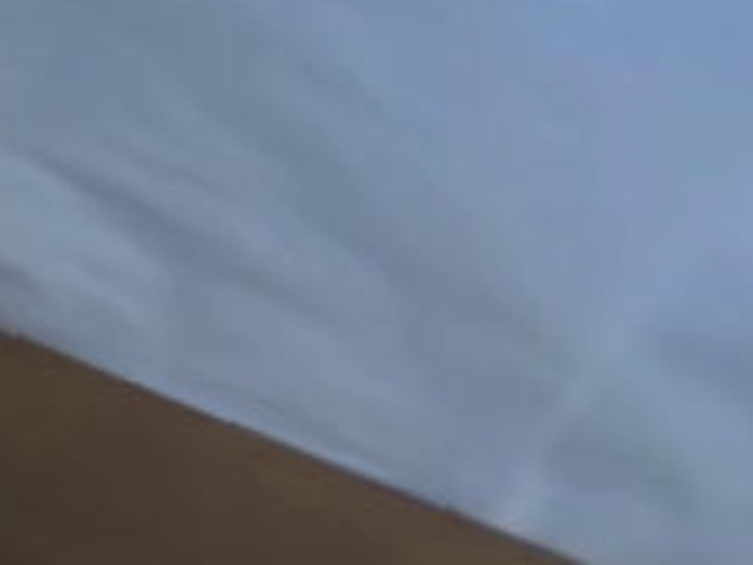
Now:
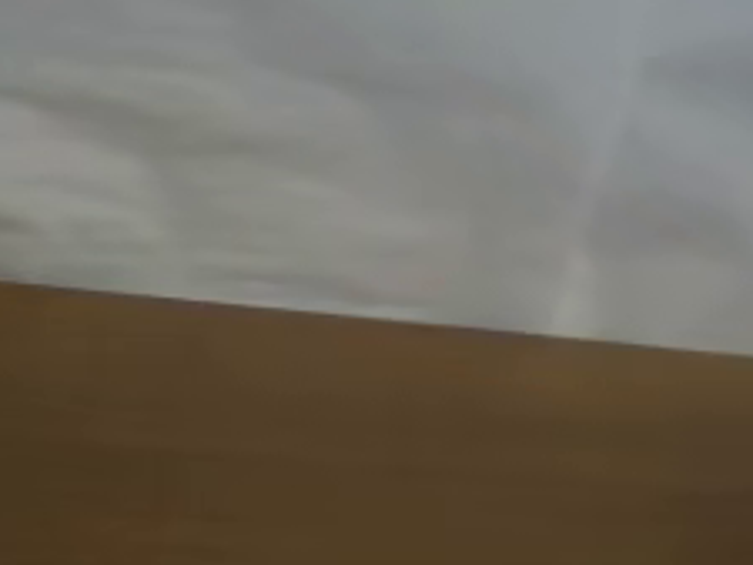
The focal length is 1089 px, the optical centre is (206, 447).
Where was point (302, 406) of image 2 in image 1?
[235, 552]
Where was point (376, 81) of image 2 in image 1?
[399, 263]
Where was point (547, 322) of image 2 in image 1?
[489, 511]
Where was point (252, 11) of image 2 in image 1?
[304, 168]
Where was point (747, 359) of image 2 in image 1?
out of view
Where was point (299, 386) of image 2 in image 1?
[239, 527]
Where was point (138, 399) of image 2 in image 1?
[86, 505]
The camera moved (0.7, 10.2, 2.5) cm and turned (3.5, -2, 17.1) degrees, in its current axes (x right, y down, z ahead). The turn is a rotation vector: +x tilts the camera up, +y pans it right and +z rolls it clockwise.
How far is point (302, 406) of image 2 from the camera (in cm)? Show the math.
Match in image 1: (235, 552)
Lens distortion: small
Corrected for the turn = (235, 552) rotated by (-3.5, 2, -17.1) degrees = (313, 600)
Disparity in y = 600 - 406 = 194 px
Pixels from centre = 600 - 447 = 153 px
Depth = (focal length * move down - pixels from centre * move ahead) / disparity = (1089 * 10.2 - 153 * 2.5) / 194 = (11107.8 - 382.5) / 194 = 10725.3 / 194 = 55.3 cm
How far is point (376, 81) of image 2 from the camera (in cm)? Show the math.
Match in image 1: (399, 263)
Lens distortion: small
Corrected for the turn = (399, 263) rotated by (-3.5, 2, -17.1) degrees = (383, 275)
Disparity in y = 275 - 81 = 194 px
Pixels from centre = 275 - 447 = -172 px
Depth = (focal length * move down - pixels from centre * move ahead) / disparity = (1089 * 10.2 - (-172) * 2.5) / 194 = (11107.8 - (-430)) / 194 = 11537.8 / 194 = 59.5 cm
